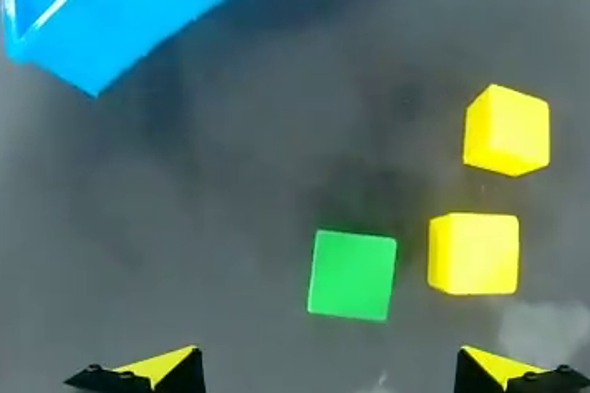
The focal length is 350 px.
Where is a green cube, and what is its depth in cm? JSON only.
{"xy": [352, 279], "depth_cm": 12.1}
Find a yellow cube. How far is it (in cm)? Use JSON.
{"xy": [506, 126], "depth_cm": 12.2}
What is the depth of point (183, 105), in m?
0.15
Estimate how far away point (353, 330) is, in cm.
14.7
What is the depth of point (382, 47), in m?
0.15
